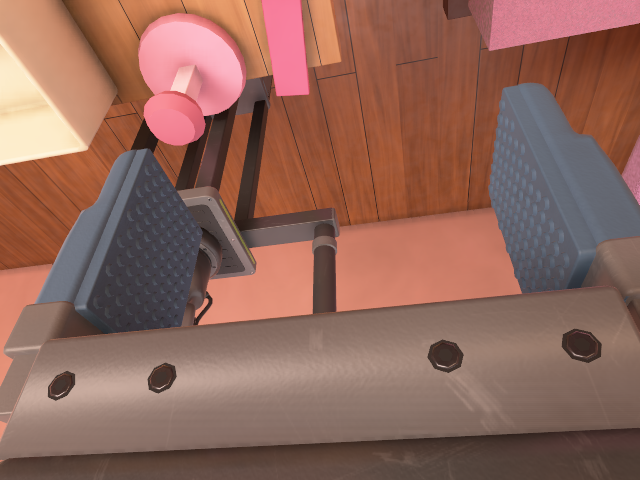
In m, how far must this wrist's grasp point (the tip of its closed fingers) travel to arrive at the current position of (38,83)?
0.527

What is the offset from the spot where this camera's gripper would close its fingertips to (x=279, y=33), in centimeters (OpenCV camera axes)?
(-5.6, -25.5, 45.3)

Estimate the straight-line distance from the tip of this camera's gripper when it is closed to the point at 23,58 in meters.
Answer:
0.524

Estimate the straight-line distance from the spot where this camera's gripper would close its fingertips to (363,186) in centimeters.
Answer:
171.1

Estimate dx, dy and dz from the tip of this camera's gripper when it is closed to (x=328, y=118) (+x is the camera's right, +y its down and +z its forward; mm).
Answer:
(28, -413, 1429)

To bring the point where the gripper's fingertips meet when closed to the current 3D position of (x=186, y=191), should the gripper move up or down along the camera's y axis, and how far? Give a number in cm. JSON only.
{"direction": "up", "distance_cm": 4.5}

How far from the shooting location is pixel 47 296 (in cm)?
9.3

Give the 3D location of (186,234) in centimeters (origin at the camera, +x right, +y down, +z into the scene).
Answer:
(-4.2, -0.2, 13.9)

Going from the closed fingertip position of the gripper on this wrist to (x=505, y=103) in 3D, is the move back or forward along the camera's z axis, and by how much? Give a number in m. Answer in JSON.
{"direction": "back", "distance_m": 0.023}

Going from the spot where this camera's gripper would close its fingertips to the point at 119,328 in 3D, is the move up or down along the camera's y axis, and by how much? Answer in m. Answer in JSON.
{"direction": "down", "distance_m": 0.041}

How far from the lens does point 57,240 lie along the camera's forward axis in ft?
6.940

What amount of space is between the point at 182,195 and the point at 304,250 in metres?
1.395

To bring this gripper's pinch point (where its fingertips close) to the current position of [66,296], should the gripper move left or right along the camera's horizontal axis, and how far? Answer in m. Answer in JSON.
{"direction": "left", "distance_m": 0.056}

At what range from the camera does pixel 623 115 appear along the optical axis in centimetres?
154.0

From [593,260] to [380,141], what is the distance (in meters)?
1.614

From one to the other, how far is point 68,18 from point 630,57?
1.559m

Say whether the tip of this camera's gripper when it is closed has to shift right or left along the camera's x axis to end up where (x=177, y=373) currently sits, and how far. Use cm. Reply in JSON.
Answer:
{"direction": "left", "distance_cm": 2.4}

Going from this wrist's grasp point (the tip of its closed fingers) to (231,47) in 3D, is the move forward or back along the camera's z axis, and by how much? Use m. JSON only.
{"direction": "forward", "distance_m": 0.463}

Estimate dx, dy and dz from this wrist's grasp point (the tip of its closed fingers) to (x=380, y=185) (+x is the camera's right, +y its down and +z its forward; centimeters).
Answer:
(24.9, -20.6, 168.4)

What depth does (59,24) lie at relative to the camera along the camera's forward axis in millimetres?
554
